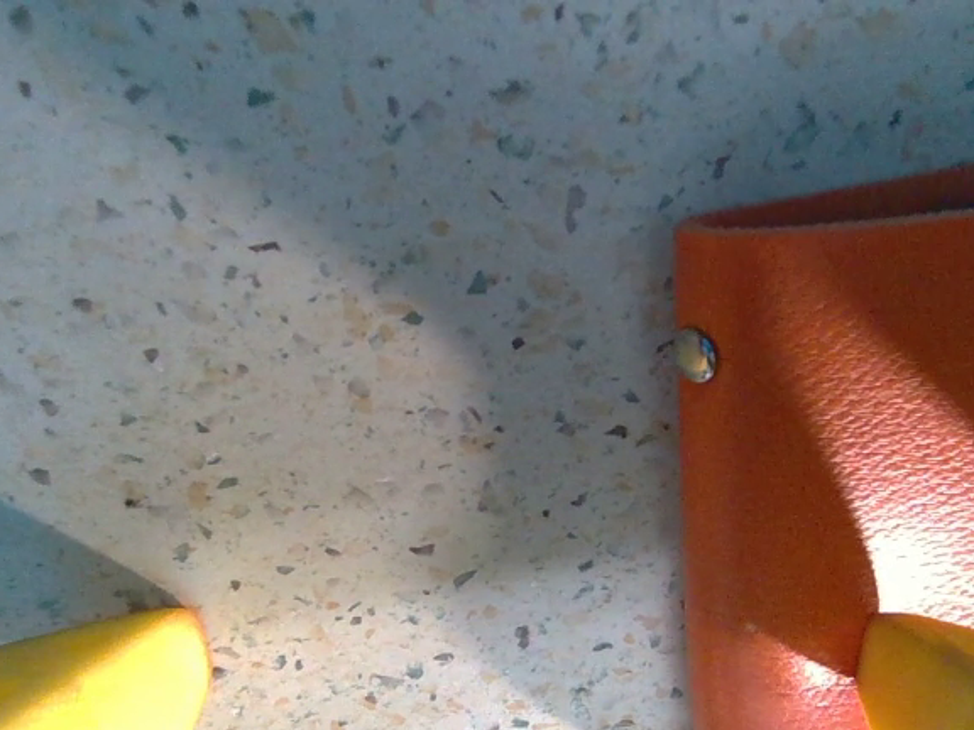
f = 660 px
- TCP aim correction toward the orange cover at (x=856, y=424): Right 1.5 inches, up 1.4 inches
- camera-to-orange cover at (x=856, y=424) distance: 2.9 inches
